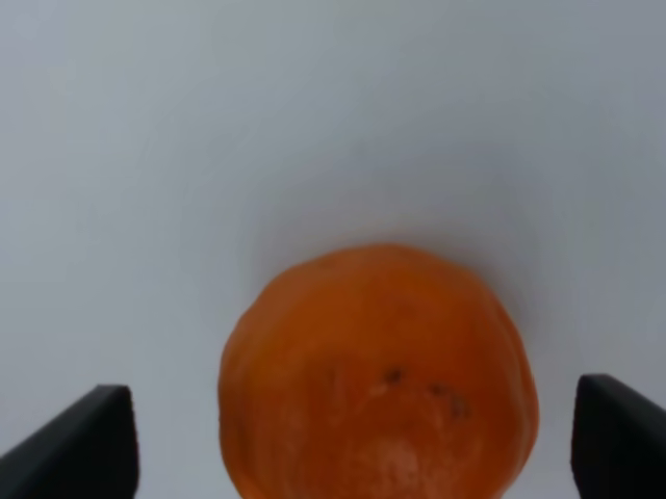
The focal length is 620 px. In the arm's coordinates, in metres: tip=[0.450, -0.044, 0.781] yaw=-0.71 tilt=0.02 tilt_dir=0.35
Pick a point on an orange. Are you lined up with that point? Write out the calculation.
Orange: pixel (376, 376)
Going straight down, the gripper lands at: (355, 412)
Error right in the image ≈ 0.003 m
Error up in the image ≈ 0.005 m
Image right, in the arm's axes = (cos(yaw), sin(yaw)) = (cos(-0.71), sin(-0.71)) = (0.758, -0.652)
Image up, in the arm's axes = (-sin(yaw), cos(yaw)) = (0.652, 0.758)
Move = error right × image right + error up × image up = 0.003 × (0.758, -0.652) + 0.005 × (0.652, 0.758) = (0.006, 0.002) m
New position = tip + move = (0.450, -0.044) + (0.006, 0.002) = (0.456, -0.042) m
Length of the move = √(0.006² + 0.002²) = 0.006 m
Lined up (within 0.02 m)? 0.006 < 0.02, so yes
